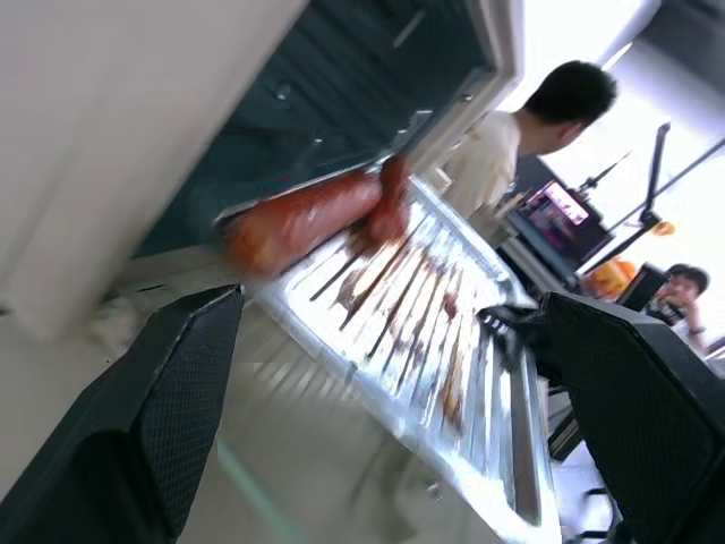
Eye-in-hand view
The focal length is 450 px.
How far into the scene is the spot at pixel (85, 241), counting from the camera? 126 mm
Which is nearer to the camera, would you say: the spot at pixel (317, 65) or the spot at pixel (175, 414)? the spot at pixel (175, 414)
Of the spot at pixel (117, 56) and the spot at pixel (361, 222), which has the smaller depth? the spot at pixel (117, 56)
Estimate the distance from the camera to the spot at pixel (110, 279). 137 mm
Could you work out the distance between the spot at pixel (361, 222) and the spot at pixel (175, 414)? 200 mm
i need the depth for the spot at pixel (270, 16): 100 mm
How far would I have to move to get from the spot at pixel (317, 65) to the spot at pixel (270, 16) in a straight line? 303 mm
